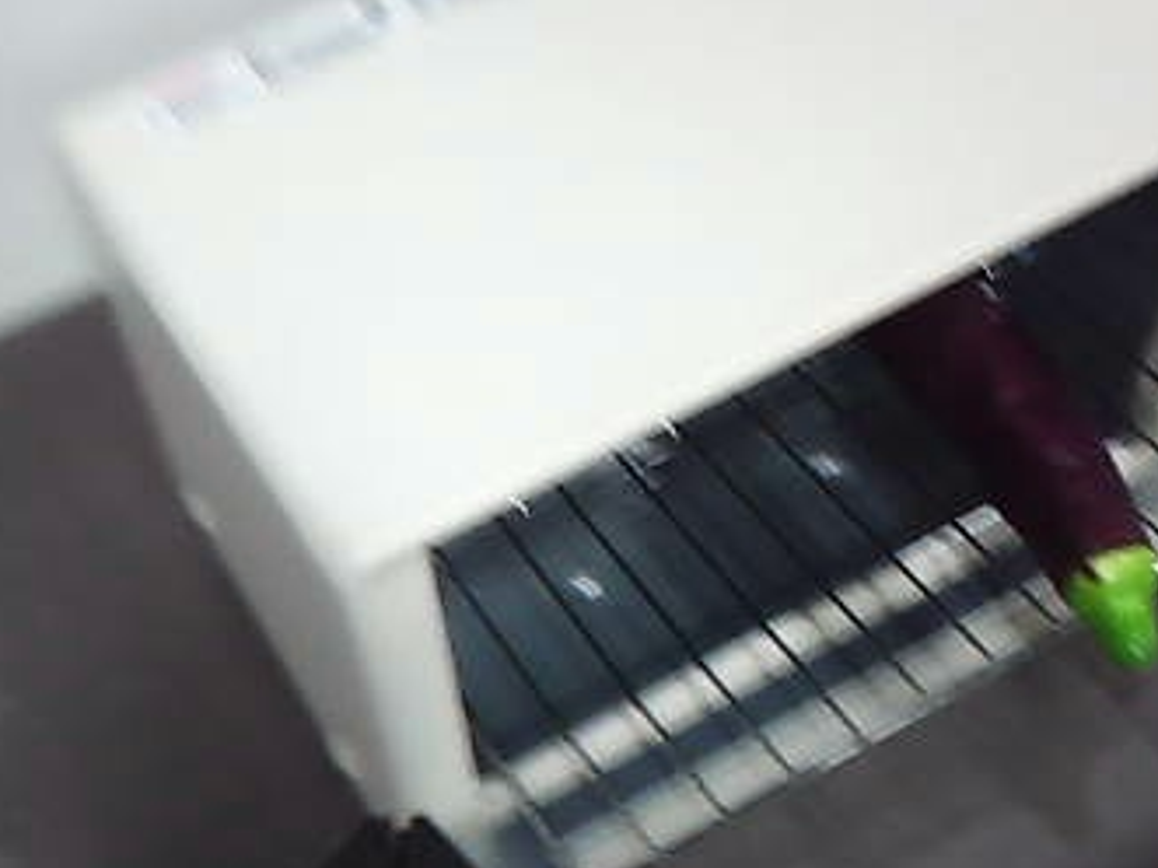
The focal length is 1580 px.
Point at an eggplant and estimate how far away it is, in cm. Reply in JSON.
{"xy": [953, 348], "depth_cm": 48.3}
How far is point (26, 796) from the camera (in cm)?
58.2
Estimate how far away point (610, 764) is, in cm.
51.0
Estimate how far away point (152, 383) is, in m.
0.547
